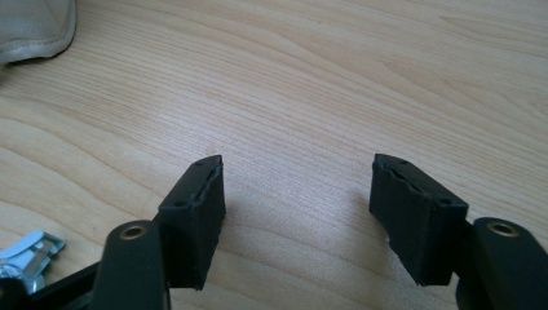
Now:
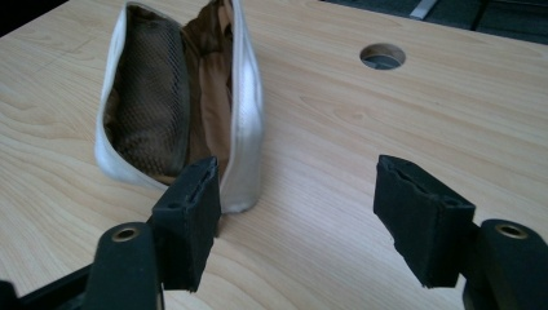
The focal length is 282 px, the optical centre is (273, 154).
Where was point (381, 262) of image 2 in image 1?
[234, 97]
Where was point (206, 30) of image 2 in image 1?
out of view
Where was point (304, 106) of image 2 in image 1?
out of view
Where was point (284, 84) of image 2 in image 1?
out of view
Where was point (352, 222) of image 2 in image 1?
[200, 61]
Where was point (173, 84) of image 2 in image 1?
out of view
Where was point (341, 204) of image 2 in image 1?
[189, 44]
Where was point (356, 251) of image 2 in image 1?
[200, 89]
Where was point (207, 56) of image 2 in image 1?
out of view
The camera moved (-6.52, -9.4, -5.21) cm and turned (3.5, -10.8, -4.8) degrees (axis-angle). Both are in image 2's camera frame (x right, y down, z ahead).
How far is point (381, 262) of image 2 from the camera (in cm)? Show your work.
Same point in image 1: (234, 97)
Lens distortion: small
Corrected for the turn = (234, 97) rotated by (-3.5, 10.8, 4.8) degrees = (292, 114)
Disparity in y = 114 - 262 = -148 px
Pixels from centre = 114 - 154 = -40 px
Depth = (focal length * move down - pixels from centre * move ahead) / disparity = (282 * (-9.4) - (-40) * (-5.21)) / (-148) = (-2650.8 - 208.4) / (-148) = -2859.2 / (-148) = 19.3 cm
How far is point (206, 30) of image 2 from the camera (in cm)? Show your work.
Same point in image 1: out of view, so can't triangulate
Depth by eye: about 31.9 cm
